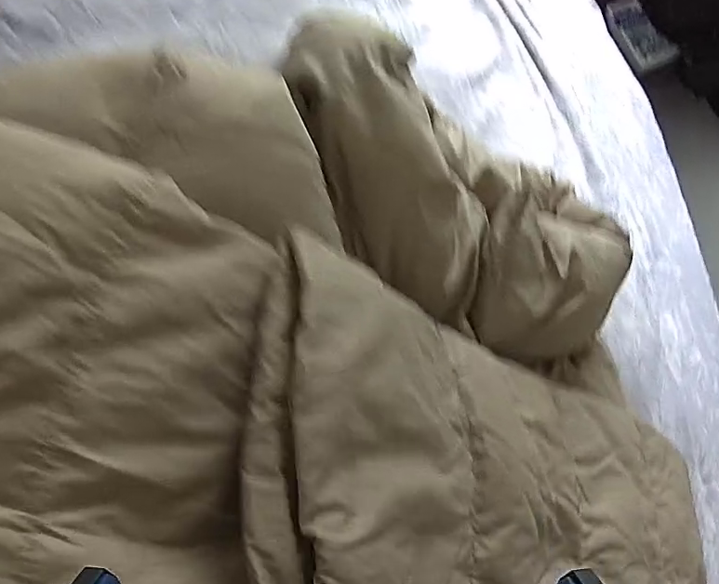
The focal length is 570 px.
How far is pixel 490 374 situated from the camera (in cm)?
21.7

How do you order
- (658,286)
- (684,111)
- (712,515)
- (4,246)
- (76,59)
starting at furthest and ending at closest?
(684,111)
(658,286)
(712,515)
(76,59)
(4,246)

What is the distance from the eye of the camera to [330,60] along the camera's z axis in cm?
21.2

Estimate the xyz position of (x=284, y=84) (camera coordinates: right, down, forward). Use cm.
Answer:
(-2.6, -7.5, 19.7)

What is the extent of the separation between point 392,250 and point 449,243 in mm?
28

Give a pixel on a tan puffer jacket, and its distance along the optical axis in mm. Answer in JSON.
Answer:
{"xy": [34, 376], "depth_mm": 113}

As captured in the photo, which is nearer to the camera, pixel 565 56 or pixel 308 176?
pixel 308 176

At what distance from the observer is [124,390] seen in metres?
0.126

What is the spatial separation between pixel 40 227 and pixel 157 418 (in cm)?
5.4

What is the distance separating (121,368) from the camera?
127mm

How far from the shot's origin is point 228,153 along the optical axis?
6.57 inches

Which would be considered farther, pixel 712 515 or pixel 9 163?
pixel 712 515

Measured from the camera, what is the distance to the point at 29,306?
11.5 centimetres

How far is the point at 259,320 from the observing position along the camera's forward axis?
6.09 inches

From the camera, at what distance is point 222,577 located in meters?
0.127

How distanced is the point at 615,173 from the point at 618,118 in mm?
194

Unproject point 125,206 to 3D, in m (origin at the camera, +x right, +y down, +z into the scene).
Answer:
(-0.058, -0.023, 0.136)

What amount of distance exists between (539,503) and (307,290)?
128 millimetres
